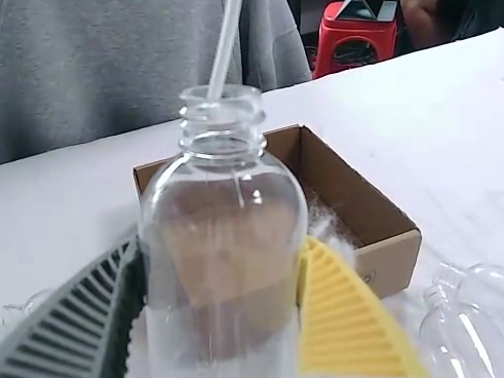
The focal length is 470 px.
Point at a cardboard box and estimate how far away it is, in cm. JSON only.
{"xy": [342, 183], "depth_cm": 32.9}
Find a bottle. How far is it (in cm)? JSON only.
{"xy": [474, 365], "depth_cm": 26.0}
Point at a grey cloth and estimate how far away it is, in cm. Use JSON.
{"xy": [13, 59], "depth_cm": 47.0}
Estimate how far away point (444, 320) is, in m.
0.280
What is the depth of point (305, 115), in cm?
48.0
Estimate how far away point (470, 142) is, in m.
0.426
